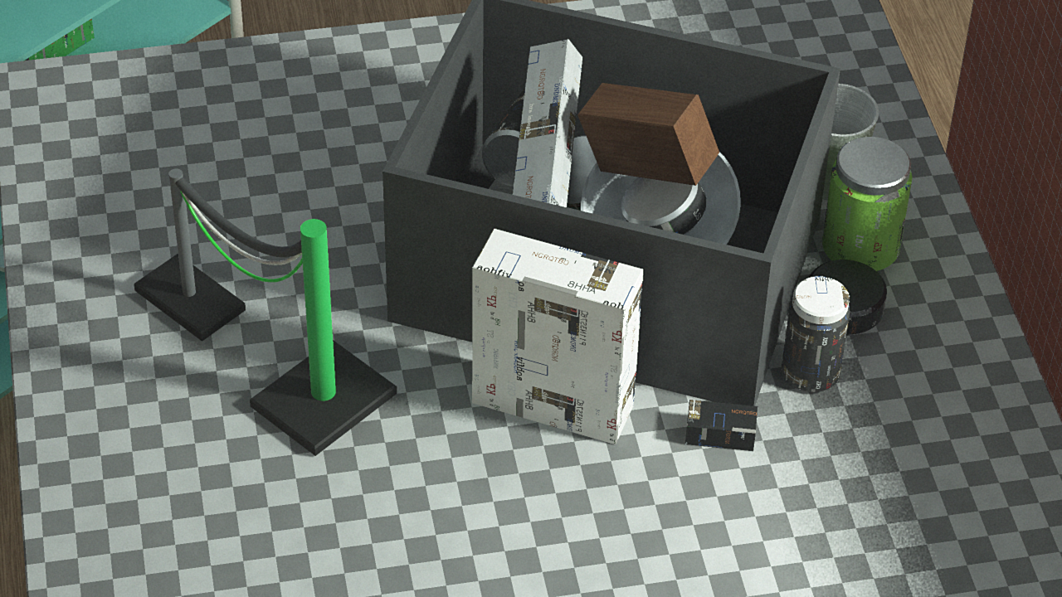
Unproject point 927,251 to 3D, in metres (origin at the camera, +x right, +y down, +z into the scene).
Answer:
(0.434, -0.051, 2.842)

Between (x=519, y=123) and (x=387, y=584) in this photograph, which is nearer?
(x=387, y=584)

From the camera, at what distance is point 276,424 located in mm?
2646

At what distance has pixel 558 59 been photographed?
2.696 m

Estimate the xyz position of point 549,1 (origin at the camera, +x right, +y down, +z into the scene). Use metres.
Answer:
(0.032, -0.508, 4.435)

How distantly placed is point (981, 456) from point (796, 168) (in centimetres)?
35.0

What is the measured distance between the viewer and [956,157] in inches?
134.27

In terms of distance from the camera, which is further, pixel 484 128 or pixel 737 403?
pixel 484 128

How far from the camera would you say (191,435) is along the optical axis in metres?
2.642

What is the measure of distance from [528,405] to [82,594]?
0.486m

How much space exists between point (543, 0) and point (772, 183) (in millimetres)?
1652

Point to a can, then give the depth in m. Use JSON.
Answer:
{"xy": [664, 205], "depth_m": 2.666}

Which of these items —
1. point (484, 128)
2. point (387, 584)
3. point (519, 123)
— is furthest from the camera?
point (484, 128)

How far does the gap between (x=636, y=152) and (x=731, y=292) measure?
185 mm

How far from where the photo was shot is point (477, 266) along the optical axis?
8.308 feet

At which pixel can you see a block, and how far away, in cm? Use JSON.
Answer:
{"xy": [649, 133], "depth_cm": 260.8}

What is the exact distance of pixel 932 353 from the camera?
2.737 metres

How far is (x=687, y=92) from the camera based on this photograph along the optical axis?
279.2 centimetres

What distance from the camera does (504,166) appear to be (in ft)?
8.927
